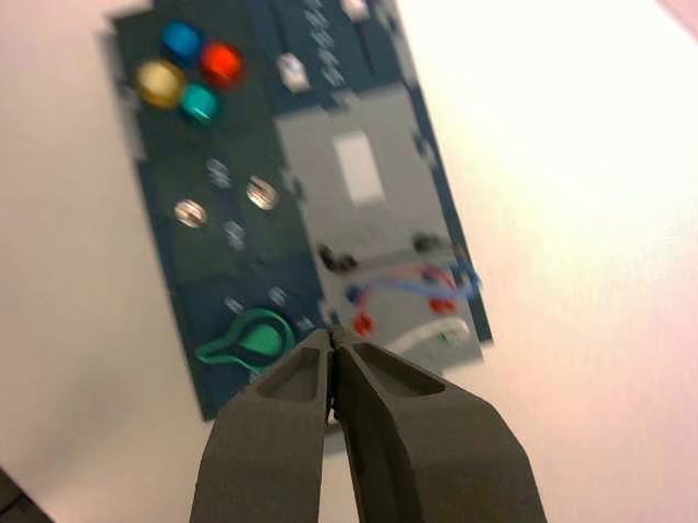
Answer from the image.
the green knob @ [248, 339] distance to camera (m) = 0.308
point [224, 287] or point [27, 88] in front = point [224, 287]
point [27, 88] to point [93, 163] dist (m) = 0.095
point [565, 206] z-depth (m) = 0.445
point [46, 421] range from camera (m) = 0.395
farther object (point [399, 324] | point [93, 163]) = point [93, 163]
